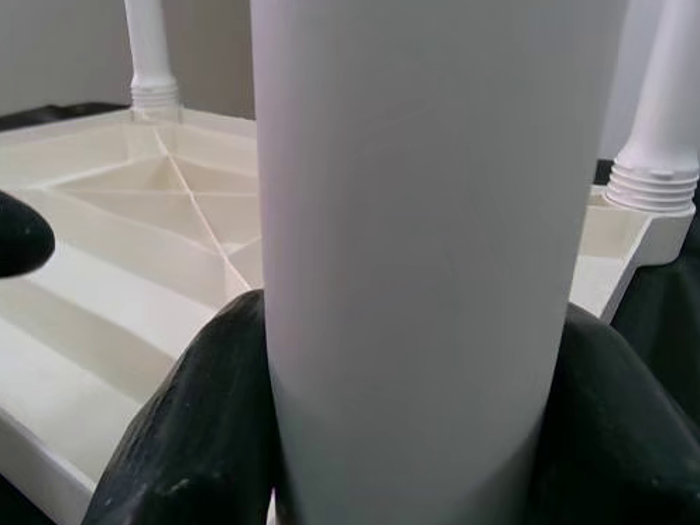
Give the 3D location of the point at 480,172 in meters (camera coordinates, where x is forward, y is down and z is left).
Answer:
(0.054, -0.008, -0.012)

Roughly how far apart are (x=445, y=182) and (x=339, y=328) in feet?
0.06

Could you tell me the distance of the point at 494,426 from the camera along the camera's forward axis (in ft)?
0.20

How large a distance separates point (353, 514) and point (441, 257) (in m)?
0.03

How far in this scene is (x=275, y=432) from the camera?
7.1 centimetres

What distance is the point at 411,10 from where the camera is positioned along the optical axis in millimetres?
51

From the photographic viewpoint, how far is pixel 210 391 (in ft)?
0.20

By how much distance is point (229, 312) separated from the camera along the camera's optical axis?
2.94 inches

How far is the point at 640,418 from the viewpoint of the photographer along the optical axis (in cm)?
5.9

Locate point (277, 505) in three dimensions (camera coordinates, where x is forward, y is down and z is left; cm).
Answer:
(7.6, 3.2, 1.0)

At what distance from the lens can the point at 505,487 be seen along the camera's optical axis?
6.7 cm

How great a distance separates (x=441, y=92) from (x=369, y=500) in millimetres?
45

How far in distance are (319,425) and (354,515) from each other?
0.01 meters

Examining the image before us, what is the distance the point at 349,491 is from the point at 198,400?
2.0 cm

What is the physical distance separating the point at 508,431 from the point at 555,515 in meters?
0.01

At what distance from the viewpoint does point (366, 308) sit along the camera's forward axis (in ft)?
0.19

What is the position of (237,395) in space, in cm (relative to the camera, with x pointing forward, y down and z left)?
(6.2, 1.4, 1.2)

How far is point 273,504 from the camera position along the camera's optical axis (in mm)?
77
